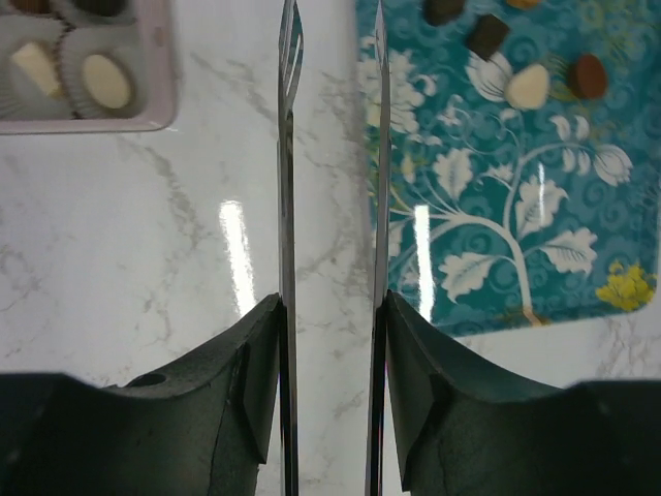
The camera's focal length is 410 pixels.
In this image, the depth of the spot at column 36, row 302 is roughly 342 millimeters.
The estimated depth of the spot at column 149, row 253 from the camera is 343 millimeters.
The segment joining the spot at column 402, row 257 and the spot at column 339, row 69 has a length of 167 millimeters.
The z-distance from the camera to the spot at column 402, row 257 is 361 millimeters.
The estimated depth of the spot at column 429, row 275 from the camera is 367 millimeters.
The spot at column 521, row 41 has a depth from the camera of 332 millimeters.
Measured point to point, the spot at column 36, row 302 and the spot at column 521, row 41 are 463 millimeters apart.
